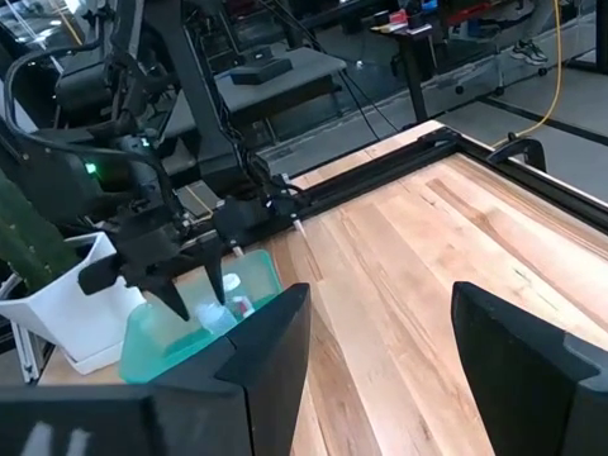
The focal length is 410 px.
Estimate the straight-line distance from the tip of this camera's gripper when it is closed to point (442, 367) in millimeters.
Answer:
300

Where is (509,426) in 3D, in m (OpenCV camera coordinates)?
(0.038, 0.037, 0.072)

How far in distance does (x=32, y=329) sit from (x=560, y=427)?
1.996ft

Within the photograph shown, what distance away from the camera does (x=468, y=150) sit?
0.665 meters

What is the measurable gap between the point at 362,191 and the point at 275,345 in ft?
2.085

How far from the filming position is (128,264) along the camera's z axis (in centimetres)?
42.2

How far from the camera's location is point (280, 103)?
97.3cm

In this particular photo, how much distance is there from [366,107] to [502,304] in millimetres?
3661

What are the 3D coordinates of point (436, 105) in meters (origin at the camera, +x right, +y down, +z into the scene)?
(1.042, -0.961, 3.126)

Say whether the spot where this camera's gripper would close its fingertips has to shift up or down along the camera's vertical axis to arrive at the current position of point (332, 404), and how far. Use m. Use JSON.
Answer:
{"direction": "down", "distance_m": 0.147}

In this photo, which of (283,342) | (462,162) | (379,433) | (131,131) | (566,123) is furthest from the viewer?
(566,123)

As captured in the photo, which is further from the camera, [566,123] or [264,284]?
[566,123]

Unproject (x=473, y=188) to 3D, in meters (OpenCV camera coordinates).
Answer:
(0.251, -0.059, 0.586)

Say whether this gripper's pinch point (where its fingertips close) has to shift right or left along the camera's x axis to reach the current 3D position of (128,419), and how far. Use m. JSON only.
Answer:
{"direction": "left", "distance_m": 0.037}

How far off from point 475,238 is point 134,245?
1.256ft

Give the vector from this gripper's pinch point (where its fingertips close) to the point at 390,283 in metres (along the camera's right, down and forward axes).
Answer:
(0.083, 0.048, 0.380)

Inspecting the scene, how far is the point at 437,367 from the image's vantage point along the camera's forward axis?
1.208 ft

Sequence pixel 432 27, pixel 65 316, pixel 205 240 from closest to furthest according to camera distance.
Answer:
1. pixel 205 240
2. pixel 65 316
3. pixel 432 27

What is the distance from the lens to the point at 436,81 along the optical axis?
350.2 cm

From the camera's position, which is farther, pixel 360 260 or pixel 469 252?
pixel 360 260

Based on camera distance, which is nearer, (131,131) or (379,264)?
(131,131)

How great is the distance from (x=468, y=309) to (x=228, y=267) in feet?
1.507

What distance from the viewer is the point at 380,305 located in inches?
18.20

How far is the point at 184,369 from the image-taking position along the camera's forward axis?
6.5cm

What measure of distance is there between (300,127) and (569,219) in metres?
3.218

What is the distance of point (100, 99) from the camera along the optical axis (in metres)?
0.394

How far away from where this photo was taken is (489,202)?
54.2 cm
